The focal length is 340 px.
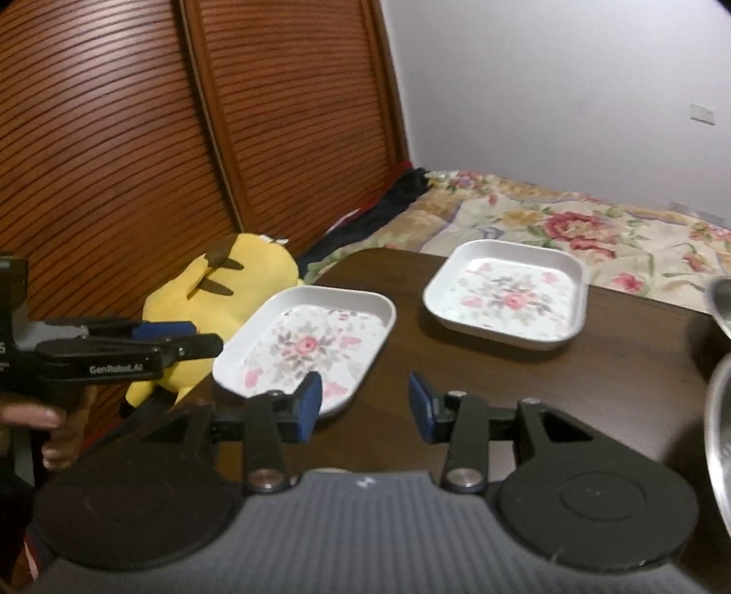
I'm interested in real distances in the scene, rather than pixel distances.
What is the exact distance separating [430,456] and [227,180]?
0.77 meters

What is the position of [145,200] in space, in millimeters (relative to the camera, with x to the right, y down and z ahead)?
(-495, -215, 610)

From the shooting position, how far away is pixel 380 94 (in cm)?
111.9

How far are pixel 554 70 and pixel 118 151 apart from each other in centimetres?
180.7

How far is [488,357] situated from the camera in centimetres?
26.6

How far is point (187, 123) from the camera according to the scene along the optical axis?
636 mm

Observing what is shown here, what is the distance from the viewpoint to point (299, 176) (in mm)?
930

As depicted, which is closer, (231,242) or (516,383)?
(516,383)

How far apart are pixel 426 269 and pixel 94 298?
26.74 inches

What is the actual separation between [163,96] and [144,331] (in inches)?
25.67

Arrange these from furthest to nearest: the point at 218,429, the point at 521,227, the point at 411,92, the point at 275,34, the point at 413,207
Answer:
the point at 411,92 → the point at 413,207 → the point at 521,227 → the point at 275,34 → the point at 218,429

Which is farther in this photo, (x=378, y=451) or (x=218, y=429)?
(x=378, y=451)

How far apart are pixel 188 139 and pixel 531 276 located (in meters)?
0.77

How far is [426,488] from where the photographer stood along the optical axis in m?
0.05

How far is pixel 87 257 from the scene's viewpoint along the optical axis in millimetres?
522

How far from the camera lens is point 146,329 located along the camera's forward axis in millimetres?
233

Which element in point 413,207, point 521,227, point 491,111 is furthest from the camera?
point 491,111

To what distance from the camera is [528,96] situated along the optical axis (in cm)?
137.1

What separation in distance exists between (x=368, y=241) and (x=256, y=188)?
13.72 inches

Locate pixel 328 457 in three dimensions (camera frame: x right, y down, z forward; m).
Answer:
(-0.028, 0.113, 0.220)

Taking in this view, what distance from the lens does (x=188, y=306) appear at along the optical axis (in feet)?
2.01

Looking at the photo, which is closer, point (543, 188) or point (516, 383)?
point (516, 383)

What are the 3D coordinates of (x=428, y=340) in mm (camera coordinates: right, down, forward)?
(54, 39, 298)
